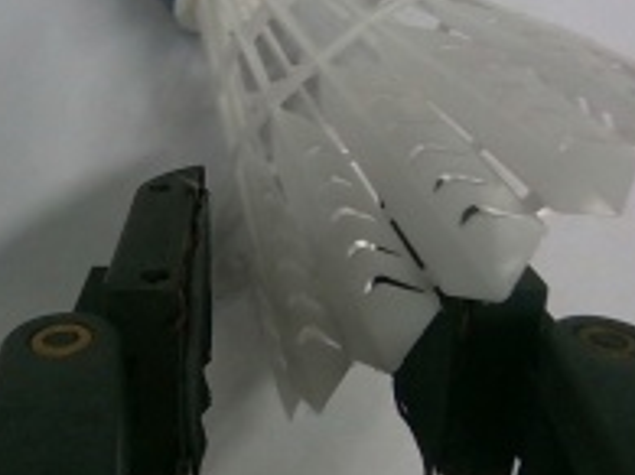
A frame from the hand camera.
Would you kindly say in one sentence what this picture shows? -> The picture shows a white shuttlecock close up between the dark fingers of a gripper, against a plain light background.
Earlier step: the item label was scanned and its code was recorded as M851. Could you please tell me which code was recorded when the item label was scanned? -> M851
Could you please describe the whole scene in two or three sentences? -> A white, translucent shuttlecock with slotted feather-like vanes lies at an angle over a plain pale surface. Two dark gripper fingers reach in from the lower left and lower right, with the right one partly hidden behind the shuttlecock's skirt.
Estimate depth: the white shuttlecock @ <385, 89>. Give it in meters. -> Around 0.077 m.
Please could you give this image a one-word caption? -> Shuttlecock
